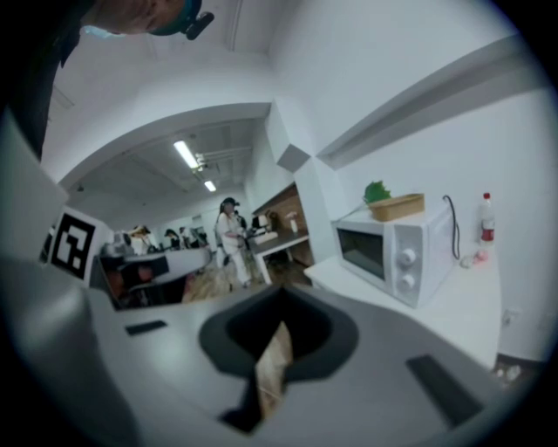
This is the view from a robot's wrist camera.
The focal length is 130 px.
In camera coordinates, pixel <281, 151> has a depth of 1.137 metres.
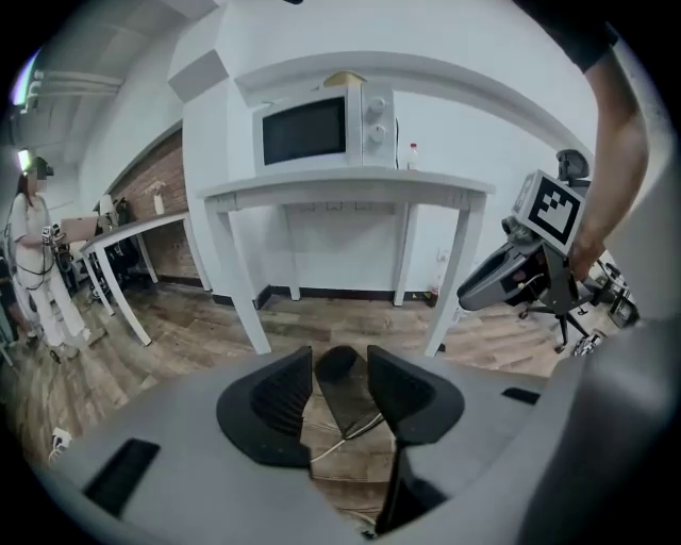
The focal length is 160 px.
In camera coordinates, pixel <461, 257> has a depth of 0.381 metres.
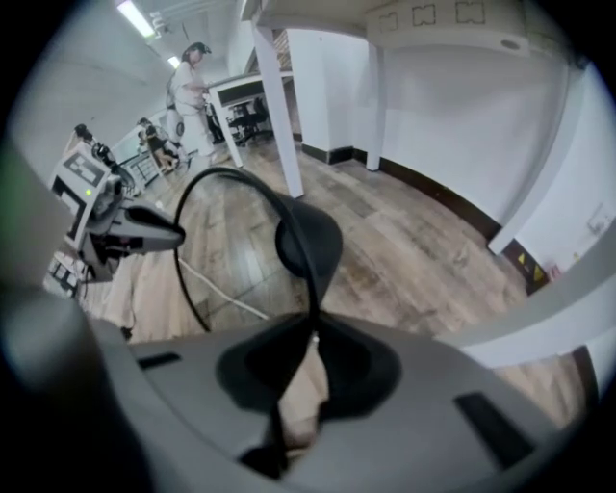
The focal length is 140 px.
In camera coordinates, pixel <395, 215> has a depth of 0.512 metres.
